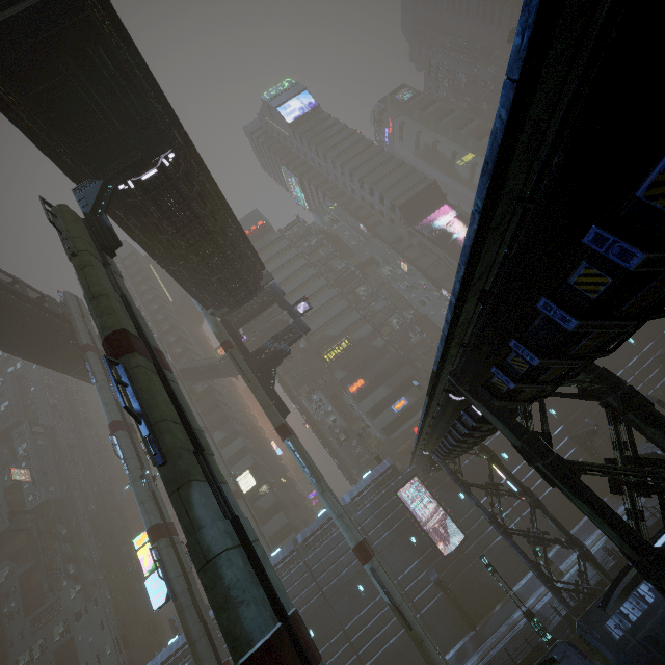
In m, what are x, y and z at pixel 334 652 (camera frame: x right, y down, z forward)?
(0.13, 26.67, 27.75)

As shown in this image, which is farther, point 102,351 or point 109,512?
point 109,512

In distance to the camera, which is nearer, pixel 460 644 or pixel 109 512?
pixel 460 644

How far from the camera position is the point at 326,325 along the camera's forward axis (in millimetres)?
52969

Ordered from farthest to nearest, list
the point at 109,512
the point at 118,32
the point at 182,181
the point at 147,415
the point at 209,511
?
the point at 109,512
the point at 182,181
the point at 118,32
the point at 147,415
the point at 209,511

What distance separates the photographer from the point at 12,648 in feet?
147

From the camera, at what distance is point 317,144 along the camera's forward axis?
70875 millimetres

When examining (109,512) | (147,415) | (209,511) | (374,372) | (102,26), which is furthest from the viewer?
(109,512)

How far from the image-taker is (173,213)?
1794 centimetres

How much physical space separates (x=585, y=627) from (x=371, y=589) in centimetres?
1791

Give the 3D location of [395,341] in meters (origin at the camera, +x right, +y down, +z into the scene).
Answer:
(9.56, 1.34, 50.56)

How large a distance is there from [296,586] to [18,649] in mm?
45913

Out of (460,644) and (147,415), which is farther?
(460,644)

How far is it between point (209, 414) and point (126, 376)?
47.7 metres

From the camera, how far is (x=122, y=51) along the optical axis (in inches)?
538

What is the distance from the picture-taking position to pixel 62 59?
12.6 meters

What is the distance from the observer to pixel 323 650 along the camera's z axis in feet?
91.6

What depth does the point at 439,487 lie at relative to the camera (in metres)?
31.6

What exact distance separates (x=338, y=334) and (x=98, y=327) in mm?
41855

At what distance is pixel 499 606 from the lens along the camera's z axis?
87.9 feet

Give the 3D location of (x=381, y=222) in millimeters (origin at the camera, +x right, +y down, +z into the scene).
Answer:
(9871, -21924, 66500)

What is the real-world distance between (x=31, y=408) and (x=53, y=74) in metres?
70.7

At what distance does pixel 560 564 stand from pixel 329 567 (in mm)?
18753
